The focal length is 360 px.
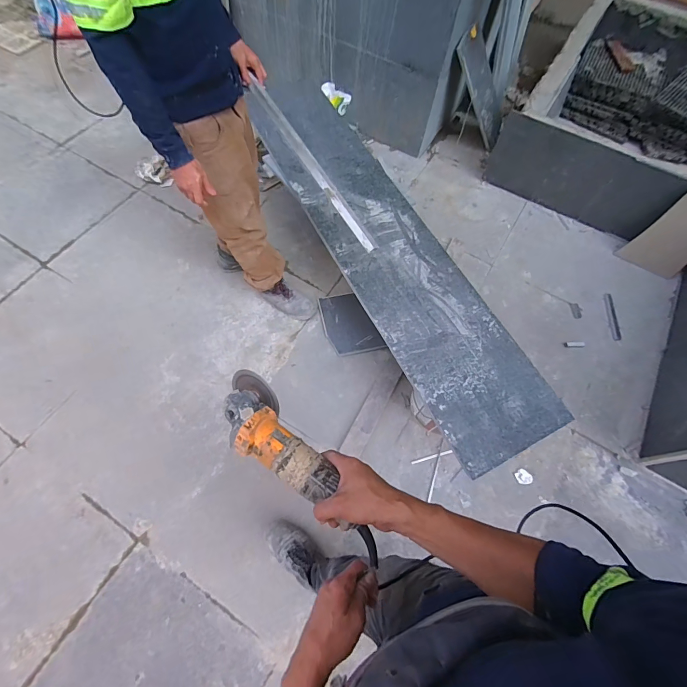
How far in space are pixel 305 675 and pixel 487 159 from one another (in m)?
2.58

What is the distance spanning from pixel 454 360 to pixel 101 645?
58.05 inches

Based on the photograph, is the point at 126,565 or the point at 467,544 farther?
the point at 126,565

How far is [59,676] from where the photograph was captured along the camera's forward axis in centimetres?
112.0

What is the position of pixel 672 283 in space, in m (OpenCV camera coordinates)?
(1.728, -0.315, 1.885)

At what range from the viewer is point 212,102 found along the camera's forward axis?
3.219ft

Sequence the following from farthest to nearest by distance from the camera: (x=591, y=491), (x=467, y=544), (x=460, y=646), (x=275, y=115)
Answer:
(x=591, y=491), (x=275, y=115), (x=467, y=544), (x=460, y=646)

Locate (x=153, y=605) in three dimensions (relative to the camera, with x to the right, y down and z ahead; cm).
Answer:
(-63.4, 87.6, 120.0)

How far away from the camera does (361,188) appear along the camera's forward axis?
158.3 cm

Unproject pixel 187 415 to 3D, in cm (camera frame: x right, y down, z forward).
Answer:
(-64.0, 29.7, 147.7)

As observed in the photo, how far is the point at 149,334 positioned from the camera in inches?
64.76

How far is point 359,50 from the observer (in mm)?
1982

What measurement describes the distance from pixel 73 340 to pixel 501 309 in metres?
2.05

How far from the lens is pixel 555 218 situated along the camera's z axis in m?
2.10

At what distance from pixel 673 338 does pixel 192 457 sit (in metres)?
2.14

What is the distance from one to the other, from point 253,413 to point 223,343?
3.874 feet

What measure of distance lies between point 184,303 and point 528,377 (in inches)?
59.80

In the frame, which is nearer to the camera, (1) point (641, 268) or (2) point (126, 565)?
(2) point (126, 565)

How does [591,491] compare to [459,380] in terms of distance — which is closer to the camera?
[459,380]

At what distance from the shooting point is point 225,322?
168.9 cm

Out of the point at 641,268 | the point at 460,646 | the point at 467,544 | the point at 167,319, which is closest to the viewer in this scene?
the point at 460,646

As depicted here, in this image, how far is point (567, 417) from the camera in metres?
1.16

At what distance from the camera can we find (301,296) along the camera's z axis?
1.66 metres
